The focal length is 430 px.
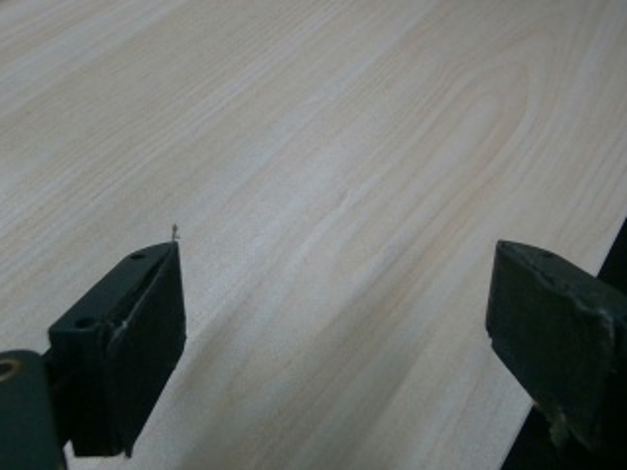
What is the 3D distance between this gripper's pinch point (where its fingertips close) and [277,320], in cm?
2.7

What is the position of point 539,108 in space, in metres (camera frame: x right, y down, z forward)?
(0.092, -0.051, 0.174)

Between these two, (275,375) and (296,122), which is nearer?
(275,375)

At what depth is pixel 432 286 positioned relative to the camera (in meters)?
0.14

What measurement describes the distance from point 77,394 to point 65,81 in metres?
0.14

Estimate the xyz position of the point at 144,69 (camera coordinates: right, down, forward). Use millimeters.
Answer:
(-65, -64, 162)

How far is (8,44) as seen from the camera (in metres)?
0.16

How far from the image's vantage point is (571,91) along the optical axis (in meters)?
0.18

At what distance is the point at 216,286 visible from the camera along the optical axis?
0.13 metres

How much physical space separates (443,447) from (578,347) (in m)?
0.06

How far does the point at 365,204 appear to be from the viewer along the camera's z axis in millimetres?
145

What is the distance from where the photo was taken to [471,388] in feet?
0.40

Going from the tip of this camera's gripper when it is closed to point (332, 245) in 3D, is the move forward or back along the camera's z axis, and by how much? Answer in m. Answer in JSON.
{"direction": "forward", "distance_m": 0.024}

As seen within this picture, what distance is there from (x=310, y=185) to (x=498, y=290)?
7.5 centimetres

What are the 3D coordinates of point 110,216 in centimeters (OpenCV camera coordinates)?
(-6.5, -0.6, 13.3)

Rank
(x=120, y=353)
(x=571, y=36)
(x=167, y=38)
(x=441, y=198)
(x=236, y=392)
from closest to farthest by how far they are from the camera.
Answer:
(x=120, y=353), (x=236, y=392), (x=441, y=198), (x=167, y=38), (x=571, y=36)

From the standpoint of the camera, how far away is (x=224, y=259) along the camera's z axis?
0.13 m

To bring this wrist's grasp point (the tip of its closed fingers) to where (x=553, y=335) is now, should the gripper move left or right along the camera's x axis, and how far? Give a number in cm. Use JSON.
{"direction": "right", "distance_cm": 3.5}

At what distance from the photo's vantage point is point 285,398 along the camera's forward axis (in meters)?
0.12

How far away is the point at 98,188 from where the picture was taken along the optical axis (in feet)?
0.45

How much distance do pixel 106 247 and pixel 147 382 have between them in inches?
2.69

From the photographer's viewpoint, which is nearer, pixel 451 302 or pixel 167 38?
pixel 451 302

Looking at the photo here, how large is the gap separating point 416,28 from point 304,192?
101 millimetres

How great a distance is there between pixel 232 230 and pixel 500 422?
0.10 metres

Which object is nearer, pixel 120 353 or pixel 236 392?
pixel 120 353

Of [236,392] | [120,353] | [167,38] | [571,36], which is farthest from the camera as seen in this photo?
[571,36]

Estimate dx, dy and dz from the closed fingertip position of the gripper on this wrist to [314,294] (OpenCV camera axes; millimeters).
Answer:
(-7, 11, 16)
